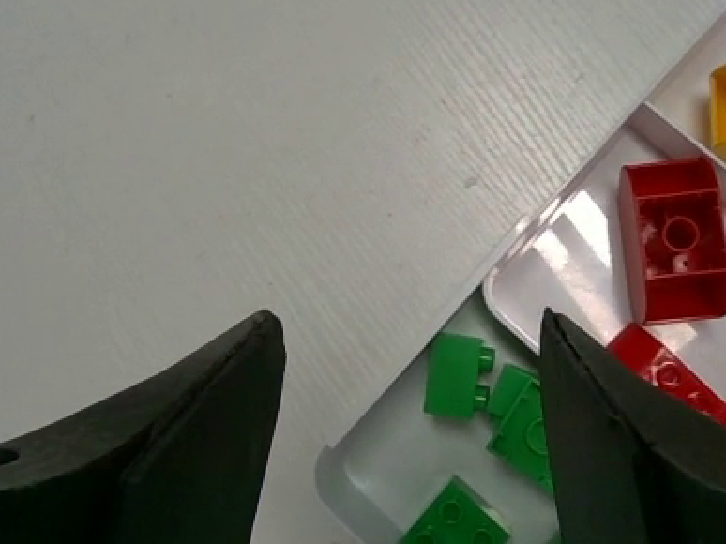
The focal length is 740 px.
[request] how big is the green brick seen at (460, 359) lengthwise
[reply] approximately 0.03 m
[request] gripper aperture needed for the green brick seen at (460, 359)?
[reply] approximately 0.02 m
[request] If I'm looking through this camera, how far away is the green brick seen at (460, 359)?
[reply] approximately 0.29 m
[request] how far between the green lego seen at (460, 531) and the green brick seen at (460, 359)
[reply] approximately 0.07 m
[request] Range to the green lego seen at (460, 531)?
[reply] approximately 0.29 m
